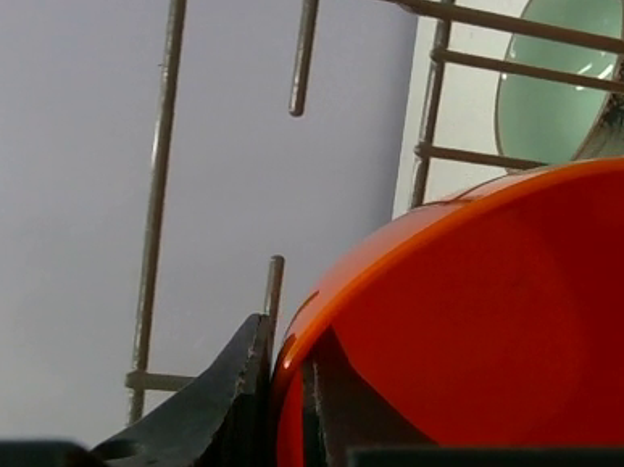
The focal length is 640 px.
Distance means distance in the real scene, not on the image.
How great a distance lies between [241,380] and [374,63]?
2.491ft

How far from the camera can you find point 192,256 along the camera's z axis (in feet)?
2.597

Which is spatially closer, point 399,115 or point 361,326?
point 361,326

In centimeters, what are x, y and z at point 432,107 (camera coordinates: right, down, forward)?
(3.7, -3.9, 19.8)

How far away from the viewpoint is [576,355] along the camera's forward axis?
7.20 inches

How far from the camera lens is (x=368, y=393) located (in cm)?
9.6

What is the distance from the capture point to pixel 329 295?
0.116 meters

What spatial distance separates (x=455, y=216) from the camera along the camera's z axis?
0.112 metres

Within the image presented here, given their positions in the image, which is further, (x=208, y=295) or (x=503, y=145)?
(x=208, y=295)

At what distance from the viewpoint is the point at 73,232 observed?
2.534 feet

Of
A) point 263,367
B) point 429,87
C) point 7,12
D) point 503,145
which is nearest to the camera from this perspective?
point 263,367

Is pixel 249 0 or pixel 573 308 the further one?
pixel 249 0

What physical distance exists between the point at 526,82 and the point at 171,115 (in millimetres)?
266

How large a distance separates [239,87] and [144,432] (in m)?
0.745

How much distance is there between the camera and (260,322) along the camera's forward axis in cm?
13.8

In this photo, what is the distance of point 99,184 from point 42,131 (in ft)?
0.298

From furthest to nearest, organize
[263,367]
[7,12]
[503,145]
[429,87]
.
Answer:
[7,12] → [503,145] → [429,87] → [263,367]

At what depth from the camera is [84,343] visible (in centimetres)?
77.8

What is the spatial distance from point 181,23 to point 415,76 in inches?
25.43

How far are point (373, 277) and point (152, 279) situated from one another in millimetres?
93

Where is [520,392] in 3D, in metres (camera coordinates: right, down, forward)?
(0.061, 0.047, 0.185)

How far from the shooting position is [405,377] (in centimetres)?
17.4

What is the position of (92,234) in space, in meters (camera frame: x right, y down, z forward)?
(-0.267, 0.001, 0.776)
